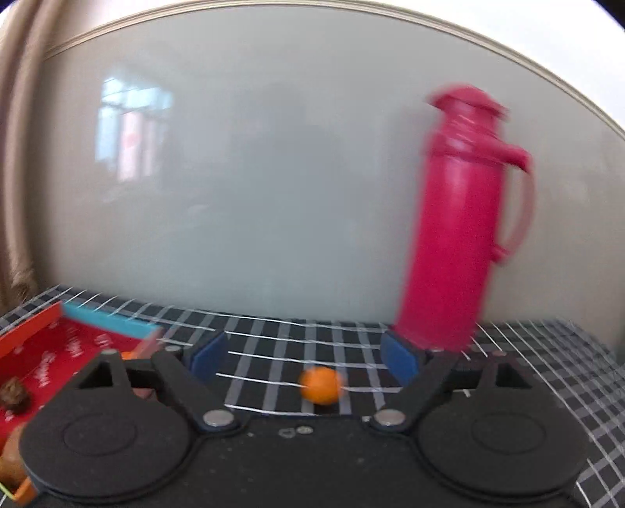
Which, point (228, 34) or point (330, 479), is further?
point (228, 34)

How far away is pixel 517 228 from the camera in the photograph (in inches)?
17.11

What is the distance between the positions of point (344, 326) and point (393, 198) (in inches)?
8.35

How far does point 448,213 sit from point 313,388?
0.265 metres

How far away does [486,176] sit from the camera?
30.6 centimetres

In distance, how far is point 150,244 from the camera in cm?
45.1

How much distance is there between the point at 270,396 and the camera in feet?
0.921

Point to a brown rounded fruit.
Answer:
(11,457)

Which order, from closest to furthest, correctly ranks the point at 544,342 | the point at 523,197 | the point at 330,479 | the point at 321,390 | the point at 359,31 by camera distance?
the point at 330,479
the point at 321,390
the point at 359,31
the point at 544,342
the point at 523,197

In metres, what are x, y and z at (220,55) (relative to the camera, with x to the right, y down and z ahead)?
(-0.138, -0.341, 0.366)

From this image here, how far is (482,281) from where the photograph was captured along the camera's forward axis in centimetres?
34.9

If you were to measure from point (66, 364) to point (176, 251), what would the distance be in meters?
0.262

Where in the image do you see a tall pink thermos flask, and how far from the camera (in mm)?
(461,222), 331 mm

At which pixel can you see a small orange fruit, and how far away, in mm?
(321, 385), 263 mm

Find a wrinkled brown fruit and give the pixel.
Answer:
(13, 394)

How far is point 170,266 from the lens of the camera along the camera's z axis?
46.1 cm

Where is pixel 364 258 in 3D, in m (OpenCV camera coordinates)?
(0.093, -0.011, 0.454)

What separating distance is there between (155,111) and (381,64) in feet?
1.239

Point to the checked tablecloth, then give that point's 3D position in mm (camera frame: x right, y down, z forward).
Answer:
[273, 344], at (-43, 104, 380)

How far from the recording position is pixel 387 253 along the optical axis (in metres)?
0.451

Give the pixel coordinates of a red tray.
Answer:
[27,332]

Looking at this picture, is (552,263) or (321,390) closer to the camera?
(321,390)

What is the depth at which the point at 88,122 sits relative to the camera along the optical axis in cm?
38.7
